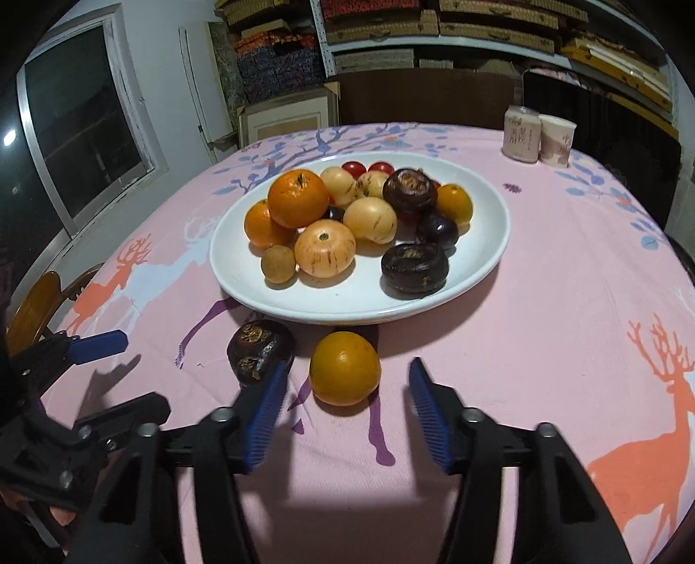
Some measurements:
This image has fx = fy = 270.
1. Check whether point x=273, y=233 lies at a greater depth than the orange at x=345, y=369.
Yep.
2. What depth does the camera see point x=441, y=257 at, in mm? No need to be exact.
Roughly 156 millimeters.
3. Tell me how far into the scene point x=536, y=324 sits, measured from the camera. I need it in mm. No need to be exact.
Roughly 148 millimeters.
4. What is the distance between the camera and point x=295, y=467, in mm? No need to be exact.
Roughly 117 millimeters.
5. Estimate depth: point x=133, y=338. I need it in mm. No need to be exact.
Roughly 192 millimeters.
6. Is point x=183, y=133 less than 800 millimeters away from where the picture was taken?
Nope.
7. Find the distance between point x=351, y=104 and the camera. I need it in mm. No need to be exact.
Roughly 1067 millimeters.
